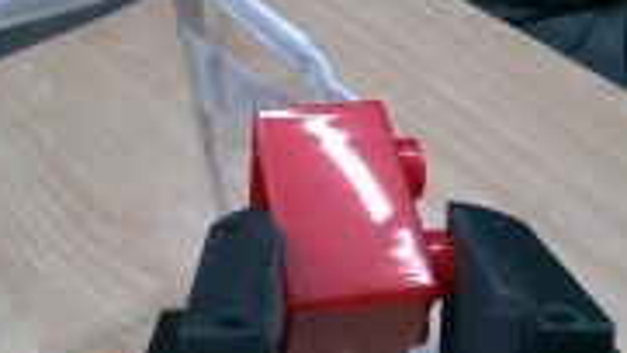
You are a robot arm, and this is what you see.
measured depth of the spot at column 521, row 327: 7.4 cm
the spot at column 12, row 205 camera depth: 47.7 cm
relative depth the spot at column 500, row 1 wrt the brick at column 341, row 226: 169.0 cm
